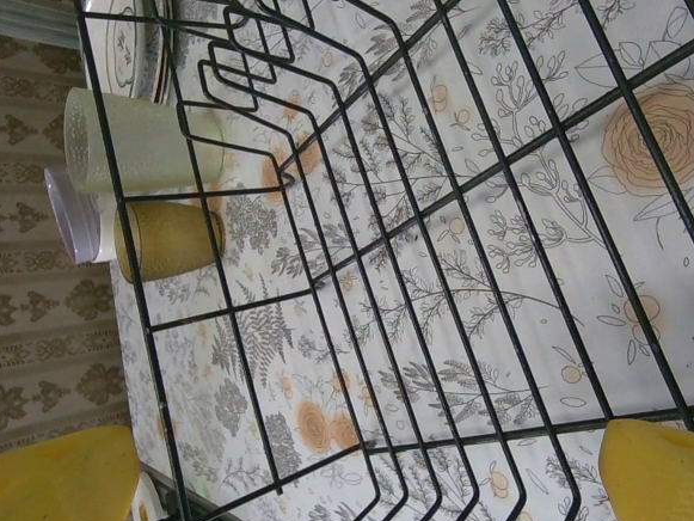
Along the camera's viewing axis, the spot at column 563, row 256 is 20 cm out.
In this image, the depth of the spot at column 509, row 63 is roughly 21 cm.
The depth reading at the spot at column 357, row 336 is 31 cm.
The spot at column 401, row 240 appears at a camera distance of 27 cm.
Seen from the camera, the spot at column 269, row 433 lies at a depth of 41 cm.
